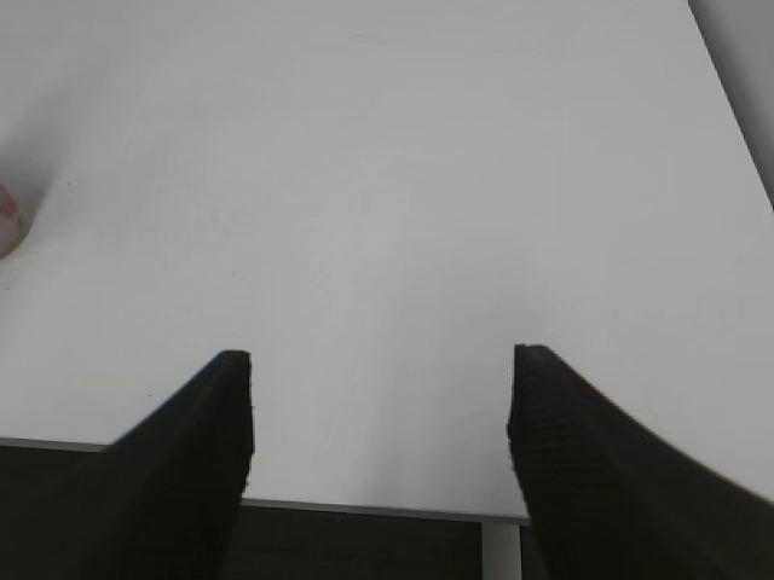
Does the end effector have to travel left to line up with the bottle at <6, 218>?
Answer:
yes
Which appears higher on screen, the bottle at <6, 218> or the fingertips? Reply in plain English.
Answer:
In the picture, the bottle at <6, 218> appears higher than the fingertips.
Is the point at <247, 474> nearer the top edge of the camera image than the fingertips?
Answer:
No.
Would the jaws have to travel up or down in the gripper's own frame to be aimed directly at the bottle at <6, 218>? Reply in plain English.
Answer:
To aim directly at the bottle at <6, 218>, the end effector must shift, in its own frame, down.
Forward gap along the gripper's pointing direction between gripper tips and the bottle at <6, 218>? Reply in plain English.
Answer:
The forward offset of the bottle at <6, 218> from the gripper's fingertips along the gripper's pointing direction is 31.2cm.
